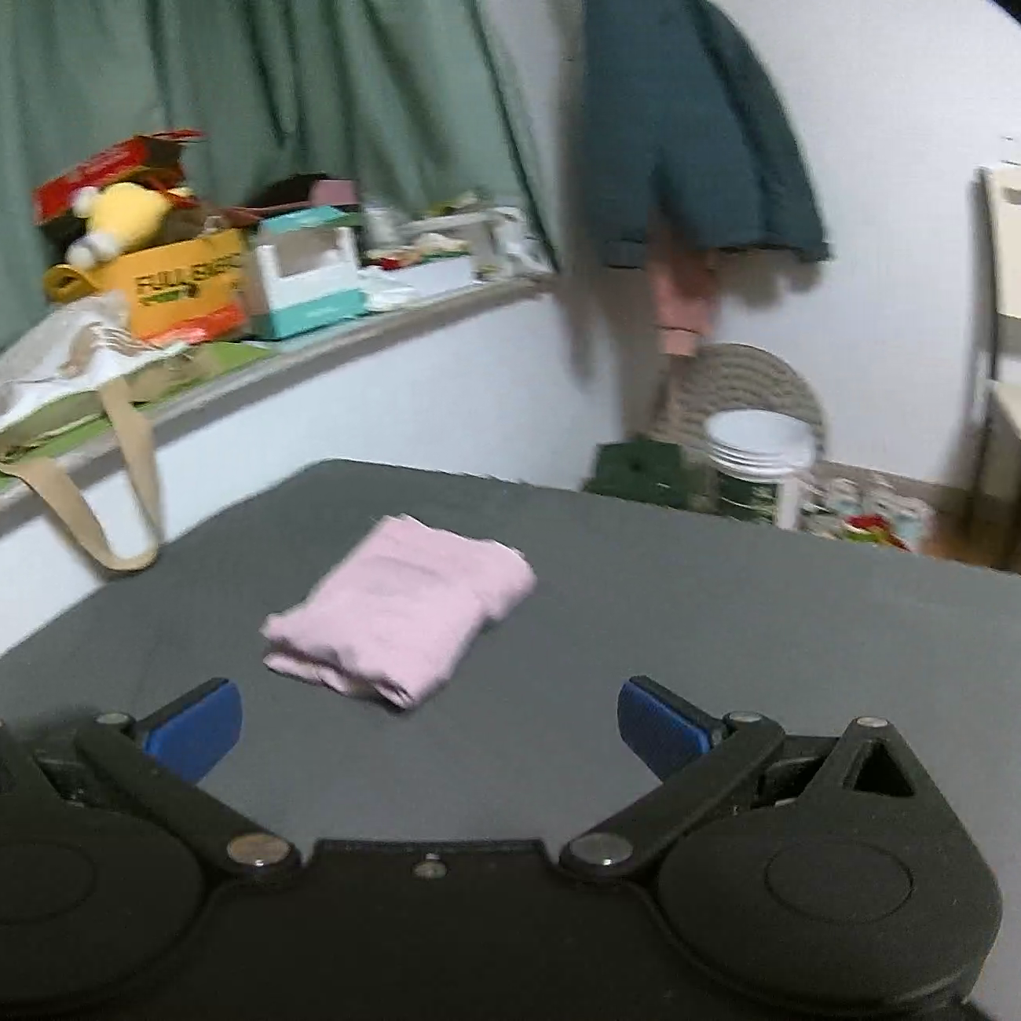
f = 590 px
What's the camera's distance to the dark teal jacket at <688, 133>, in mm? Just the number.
822
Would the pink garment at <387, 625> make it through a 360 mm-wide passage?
Yes.
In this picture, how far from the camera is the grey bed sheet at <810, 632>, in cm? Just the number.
34.2
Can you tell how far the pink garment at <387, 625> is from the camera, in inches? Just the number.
14.7
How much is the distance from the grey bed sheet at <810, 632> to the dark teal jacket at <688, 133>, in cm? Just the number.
98.8
